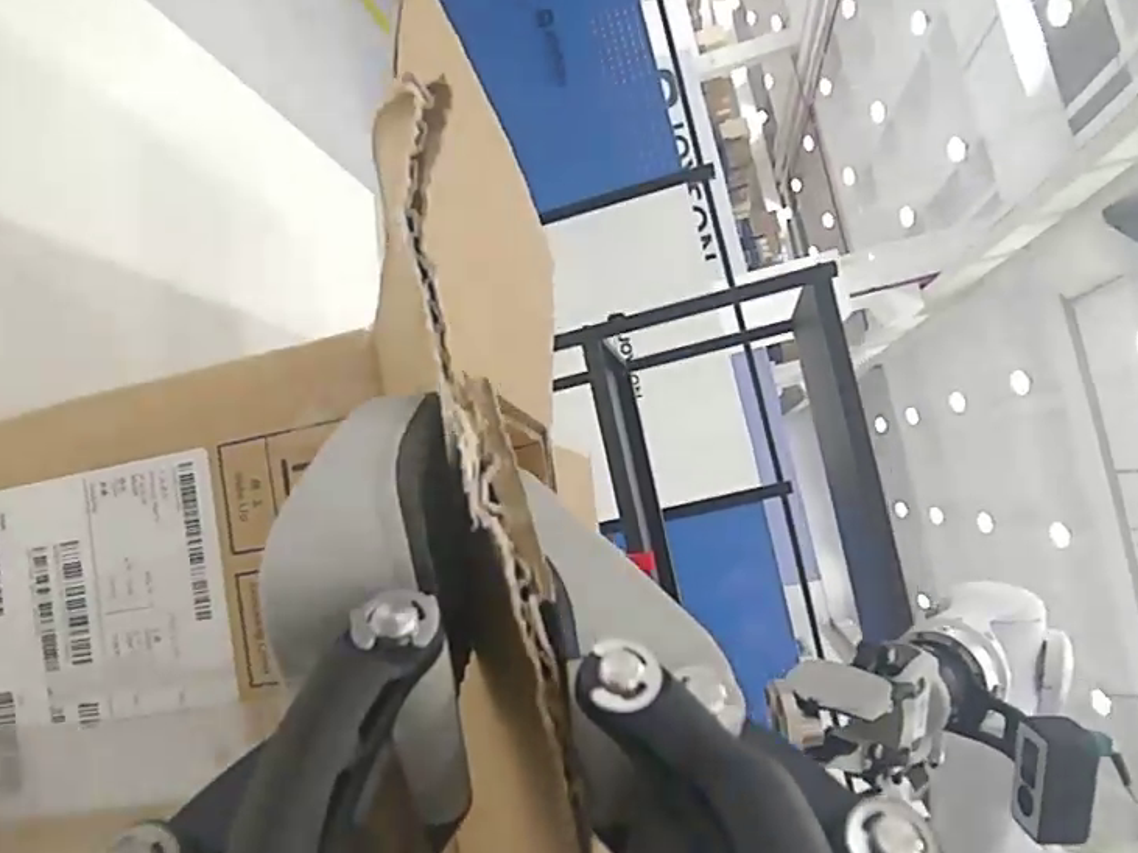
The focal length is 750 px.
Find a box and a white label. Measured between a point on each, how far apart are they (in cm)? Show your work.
Box: pixel (108, 528), depth ≈ 20.0 cm
White label: pixel (86, 586), depth ≈ 20.4 cm
Gap across the image ≈ 1.8 cm
Depth gap = 20.4 - 20.0 = 0.4 cm
Total distance = sqrt(gap across the image^2 + depth gap^2) = sqrt(1.8^2 + 0.4^2) = 1.8 cm
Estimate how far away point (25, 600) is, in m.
0.218
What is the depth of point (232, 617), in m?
0.182
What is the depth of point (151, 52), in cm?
41.4
